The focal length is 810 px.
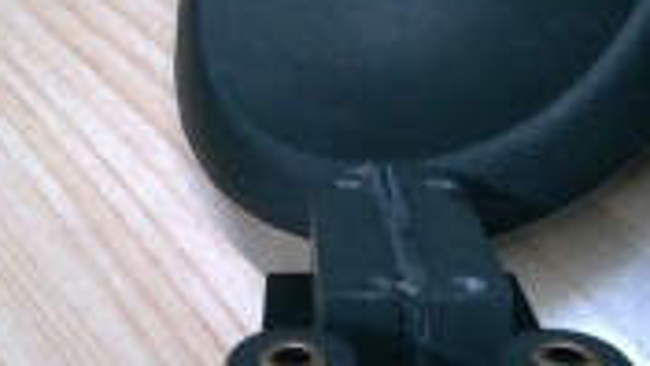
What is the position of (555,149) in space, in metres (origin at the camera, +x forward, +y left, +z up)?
(0.095, -0.027, 0.004)

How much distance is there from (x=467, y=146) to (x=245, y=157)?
0.100ft

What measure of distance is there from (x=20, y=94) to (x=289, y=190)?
8.9 centimetres

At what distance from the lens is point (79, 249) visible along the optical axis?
0.478ft

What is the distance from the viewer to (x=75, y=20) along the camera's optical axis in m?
0.175

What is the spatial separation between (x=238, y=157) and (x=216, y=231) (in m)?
0.032

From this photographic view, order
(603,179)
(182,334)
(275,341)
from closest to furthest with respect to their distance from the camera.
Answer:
1. (275,341)
2. (603,179)
3. (182,334)

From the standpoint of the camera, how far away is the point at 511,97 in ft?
0.327

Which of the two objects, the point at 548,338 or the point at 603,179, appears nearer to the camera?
the point at 548,338

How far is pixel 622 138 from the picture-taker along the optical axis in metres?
0.095

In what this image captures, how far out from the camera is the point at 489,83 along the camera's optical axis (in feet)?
0.340

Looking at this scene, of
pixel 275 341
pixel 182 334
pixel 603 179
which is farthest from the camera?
pixel 182 334

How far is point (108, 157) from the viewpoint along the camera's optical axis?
154 millimetres

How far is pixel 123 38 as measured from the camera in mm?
169

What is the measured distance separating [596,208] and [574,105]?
35 millimetres

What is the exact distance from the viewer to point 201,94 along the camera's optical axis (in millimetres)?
119

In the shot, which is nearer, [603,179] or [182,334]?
[603,179]

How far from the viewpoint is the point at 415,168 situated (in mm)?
98

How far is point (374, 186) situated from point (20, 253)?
8.3 cm

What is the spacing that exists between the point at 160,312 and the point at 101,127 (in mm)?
44

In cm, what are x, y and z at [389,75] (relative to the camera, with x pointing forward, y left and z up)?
(11.2, -0.9, 1.5)

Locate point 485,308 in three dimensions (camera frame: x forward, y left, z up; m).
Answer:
(0.075, -0.015, -0.012)

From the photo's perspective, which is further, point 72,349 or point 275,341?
point 72,349
